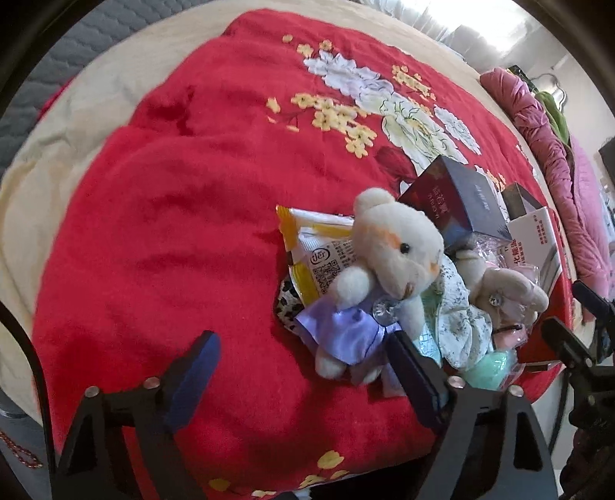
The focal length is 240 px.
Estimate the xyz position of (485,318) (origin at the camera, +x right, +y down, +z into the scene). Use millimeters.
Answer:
(141, 51, 142)

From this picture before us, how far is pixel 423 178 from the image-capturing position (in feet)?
0.604

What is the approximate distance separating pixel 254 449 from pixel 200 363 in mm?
69

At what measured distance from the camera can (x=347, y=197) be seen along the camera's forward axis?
0.596 ft

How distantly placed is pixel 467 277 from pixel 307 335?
0.449 feet

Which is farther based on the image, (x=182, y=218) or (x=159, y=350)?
(x=182, y=218)

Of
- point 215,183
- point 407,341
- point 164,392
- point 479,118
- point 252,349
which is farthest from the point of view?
point 479,118

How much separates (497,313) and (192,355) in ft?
0.725

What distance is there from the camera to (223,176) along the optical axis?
14.7 centimetres

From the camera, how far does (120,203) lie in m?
0.127

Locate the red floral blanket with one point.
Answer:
(173,230)

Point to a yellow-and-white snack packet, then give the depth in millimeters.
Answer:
[319, 253], 130 millimeters

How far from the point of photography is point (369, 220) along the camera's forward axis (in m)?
0.107

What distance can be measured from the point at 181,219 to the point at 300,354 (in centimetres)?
11.2

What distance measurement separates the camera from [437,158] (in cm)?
16.6

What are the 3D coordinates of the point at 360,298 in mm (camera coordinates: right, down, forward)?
(25, 22, 106)

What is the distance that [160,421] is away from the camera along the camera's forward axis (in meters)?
0.046

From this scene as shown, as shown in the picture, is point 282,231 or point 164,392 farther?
point 282,231

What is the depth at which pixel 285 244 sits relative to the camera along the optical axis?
5.64 inches

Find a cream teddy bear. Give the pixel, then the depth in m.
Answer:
(392,246), 0.102 m
